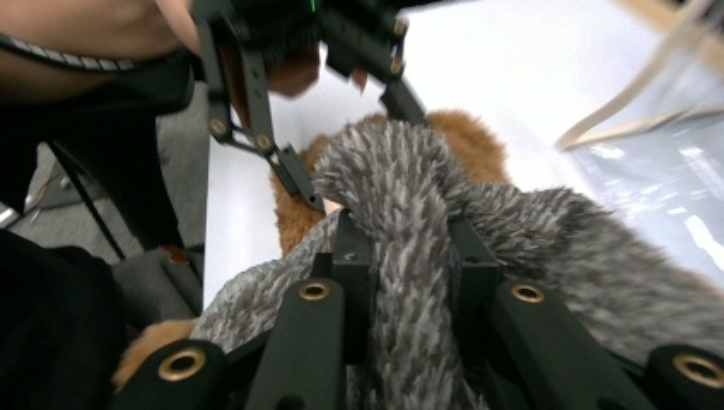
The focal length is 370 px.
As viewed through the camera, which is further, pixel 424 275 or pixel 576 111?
pixel 576 111

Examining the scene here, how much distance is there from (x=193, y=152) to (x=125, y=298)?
3.632 ft

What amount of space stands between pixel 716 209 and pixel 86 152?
23.06 inches

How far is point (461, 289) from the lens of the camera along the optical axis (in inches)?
3.00

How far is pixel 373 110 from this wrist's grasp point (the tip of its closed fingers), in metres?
0.279

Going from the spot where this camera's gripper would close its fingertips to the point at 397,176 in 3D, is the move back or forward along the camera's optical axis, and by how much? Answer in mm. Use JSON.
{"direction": "back", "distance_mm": 20}

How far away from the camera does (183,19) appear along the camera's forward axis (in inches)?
7.40

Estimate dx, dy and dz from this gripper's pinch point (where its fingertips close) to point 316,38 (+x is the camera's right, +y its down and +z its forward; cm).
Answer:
(-3.3, -9.6, 8.7)

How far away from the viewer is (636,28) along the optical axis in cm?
43.3

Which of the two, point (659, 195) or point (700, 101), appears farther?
point (700, 101)

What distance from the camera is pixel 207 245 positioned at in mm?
291

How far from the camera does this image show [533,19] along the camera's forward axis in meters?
0.455

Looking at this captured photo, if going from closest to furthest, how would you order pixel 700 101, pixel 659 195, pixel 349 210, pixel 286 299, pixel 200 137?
pixel 286 299
pixel 349 210
pixel 659 195
pixel 700 101
pixel 200 137

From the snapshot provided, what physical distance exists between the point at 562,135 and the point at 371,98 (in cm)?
18.4

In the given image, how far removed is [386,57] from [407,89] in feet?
0.067

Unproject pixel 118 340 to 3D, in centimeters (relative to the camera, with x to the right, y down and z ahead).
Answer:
(-18.8, 10.5, 28.5)

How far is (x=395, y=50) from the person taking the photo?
205 mm

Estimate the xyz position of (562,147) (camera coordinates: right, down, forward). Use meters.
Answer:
(0.176, -0.050, 0.324)

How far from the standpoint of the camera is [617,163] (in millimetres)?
313

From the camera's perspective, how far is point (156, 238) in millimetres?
533

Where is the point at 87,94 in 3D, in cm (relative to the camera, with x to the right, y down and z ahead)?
(-26.1, -10.5, 35.2)

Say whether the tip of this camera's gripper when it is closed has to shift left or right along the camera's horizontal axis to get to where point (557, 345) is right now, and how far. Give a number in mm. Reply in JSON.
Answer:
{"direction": "right", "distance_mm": 22}

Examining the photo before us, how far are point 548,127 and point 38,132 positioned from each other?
18.93 inches

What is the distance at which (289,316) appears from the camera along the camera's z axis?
0.064 meters

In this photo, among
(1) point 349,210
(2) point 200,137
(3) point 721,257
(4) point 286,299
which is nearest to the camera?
(4) point 286,299

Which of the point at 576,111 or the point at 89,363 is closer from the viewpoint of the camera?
the point at 89,363

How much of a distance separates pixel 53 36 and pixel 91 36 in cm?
2.4
